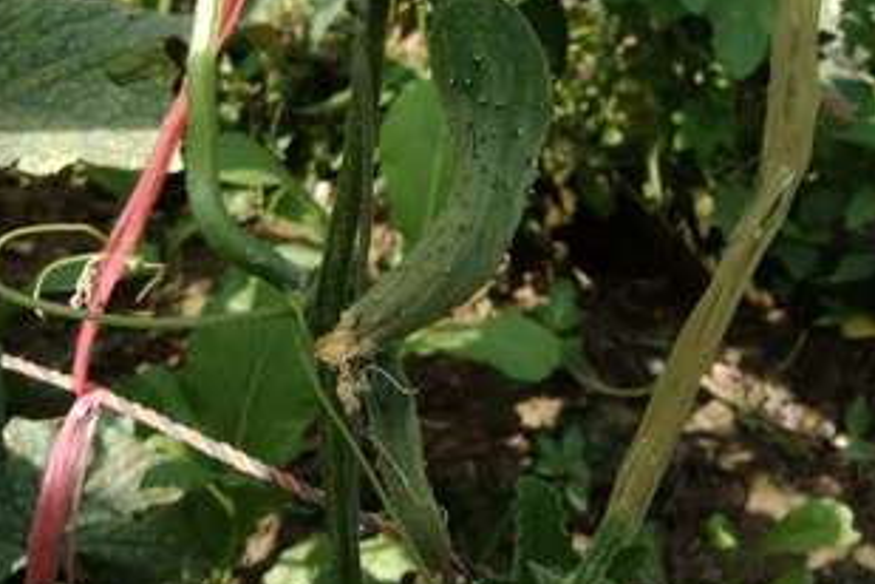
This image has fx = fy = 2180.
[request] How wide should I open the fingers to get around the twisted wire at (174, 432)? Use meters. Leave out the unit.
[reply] 0.005
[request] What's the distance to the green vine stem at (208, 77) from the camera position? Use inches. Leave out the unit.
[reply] 21.3
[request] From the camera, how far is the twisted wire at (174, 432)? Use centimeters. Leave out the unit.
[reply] 62.8
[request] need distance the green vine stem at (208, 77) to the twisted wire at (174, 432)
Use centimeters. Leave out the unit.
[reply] 13.8
